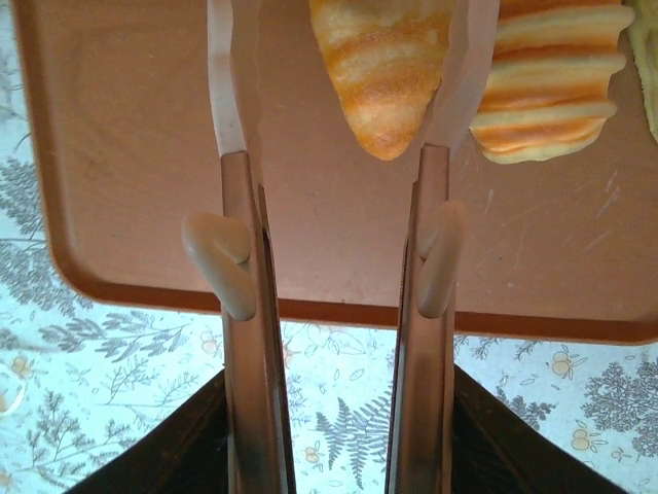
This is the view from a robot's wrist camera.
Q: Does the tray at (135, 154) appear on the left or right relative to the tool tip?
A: left
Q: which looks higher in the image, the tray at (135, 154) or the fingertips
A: the tray at (135, 154)
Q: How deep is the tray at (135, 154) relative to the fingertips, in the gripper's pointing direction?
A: about 6.3 inches
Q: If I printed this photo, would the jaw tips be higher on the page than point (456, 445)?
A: yes
